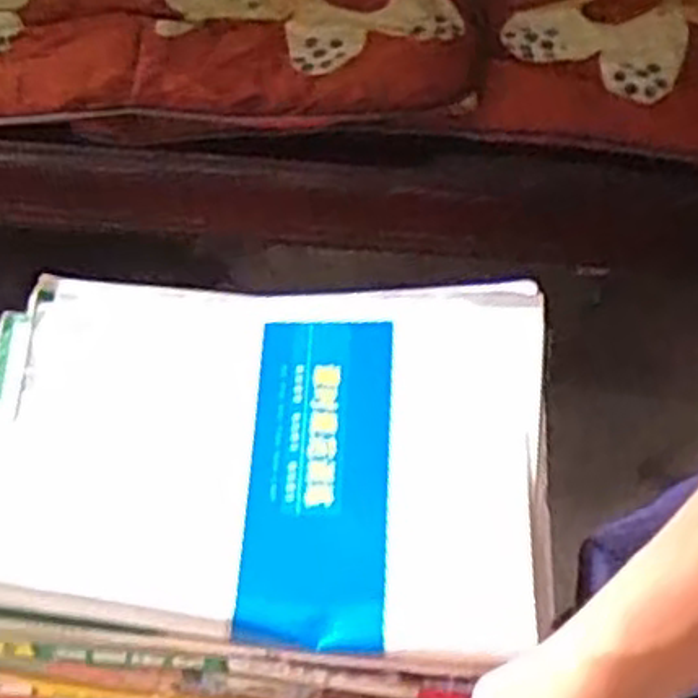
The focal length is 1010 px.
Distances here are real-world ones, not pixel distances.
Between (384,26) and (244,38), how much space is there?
176 millimetres

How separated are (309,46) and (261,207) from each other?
0.204 m

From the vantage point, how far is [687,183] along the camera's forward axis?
133.7 cm

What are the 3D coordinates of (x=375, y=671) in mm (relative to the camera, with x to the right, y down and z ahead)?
(13, 154, 471)

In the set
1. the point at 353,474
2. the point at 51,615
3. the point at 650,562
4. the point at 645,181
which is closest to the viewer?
the point at 650,562

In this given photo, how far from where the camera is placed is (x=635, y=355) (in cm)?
152.7

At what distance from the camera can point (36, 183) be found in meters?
1.360

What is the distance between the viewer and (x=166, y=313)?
571mm

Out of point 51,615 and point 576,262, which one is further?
point 576,262

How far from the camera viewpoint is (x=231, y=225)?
4.380 feet

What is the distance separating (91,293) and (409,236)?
32.02 inches

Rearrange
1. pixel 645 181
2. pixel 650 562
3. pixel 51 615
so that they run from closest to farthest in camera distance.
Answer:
pixel 650 562 → pixel 51 615 → pixel 645 181

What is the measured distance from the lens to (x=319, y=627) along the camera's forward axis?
18.63 inches

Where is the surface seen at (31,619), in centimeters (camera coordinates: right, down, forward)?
(-15.4, 13.1, 46.6)

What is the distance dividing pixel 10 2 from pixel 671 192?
35.51 inches

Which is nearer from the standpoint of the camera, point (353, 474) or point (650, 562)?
point (650, 562)

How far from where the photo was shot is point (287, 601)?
48.1 centimetres

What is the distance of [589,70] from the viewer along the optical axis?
1348 millimetres

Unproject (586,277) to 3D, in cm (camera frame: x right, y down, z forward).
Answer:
(32.3, -9.4, 142.9)

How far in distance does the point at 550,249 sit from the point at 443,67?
278 millimetres

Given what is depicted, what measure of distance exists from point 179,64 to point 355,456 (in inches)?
34.43

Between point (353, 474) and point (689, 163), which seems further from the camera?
point (689, 163)

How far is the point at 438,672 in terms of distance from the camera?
18.49 inches
